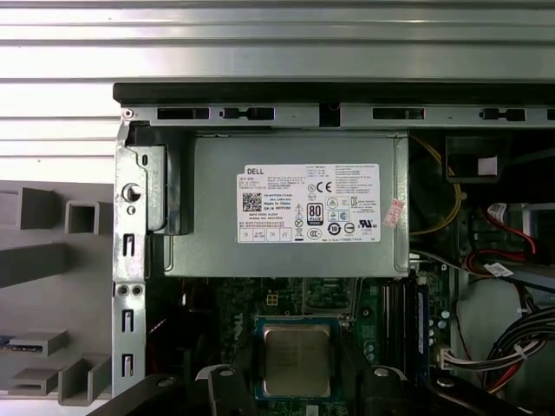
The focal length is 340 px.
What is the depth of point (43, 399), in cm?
33.4
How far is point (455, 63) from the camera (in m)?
0.347
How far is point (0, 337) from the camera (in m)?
0.331
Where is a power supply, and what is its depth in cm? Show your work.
Pixel: (286, 204)
Edge pixels: (192, 204), (402, 204)
Size in pixels = 402 - 192 = 210 px
True size ≈ 11.4 cm
Depth = focal length * true size / size in pixels = 340 * 11.4 / 210 = 18.5 cm
